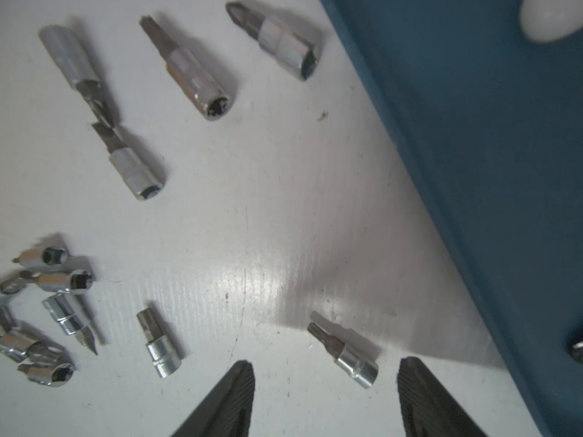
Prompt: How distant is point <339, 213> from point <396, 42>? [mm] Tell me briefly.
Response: Just about 55 mm.

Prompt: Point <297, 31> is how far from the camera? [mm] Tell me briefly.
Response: I'd say 82 mm.

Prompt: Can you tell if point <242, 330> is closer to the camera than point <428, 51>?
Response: No.

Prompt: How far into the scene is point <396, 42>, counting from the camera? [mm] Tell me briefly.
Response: Approximately 77 mm.

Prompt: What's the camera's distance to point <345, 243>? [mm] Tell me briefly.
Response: That's 96 mm.

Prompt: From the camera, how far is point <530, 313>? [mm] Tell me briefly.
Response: Roughly 85 mm.

